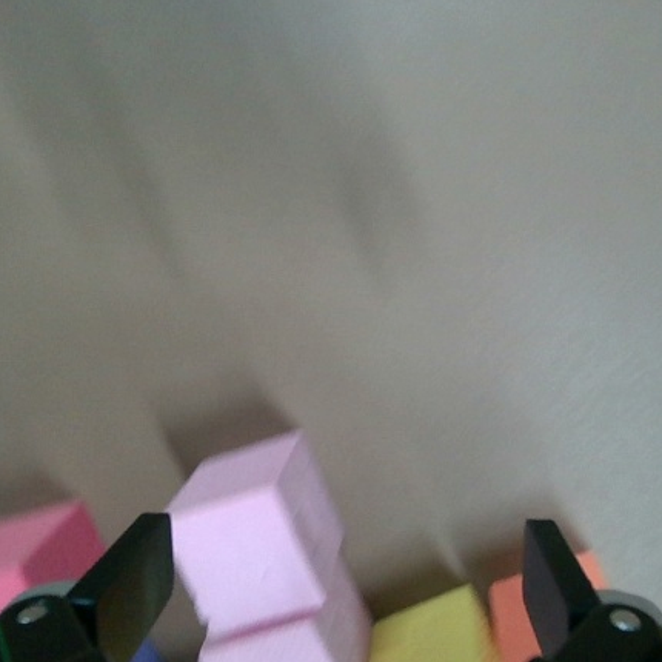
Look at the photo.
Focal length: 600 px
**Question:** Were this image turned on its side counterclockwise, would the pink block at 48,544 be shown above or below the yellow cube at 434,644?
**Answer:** Below

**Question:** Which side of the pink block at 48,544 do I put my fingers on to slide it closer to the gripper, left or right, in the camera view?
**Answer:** Left

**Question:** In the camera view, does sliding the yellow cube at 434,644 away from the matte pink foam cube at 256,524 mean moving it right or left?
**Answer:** Right

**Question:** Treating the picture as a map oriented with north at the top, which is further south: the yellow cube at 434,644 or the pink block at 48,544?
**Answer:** The yellow cube

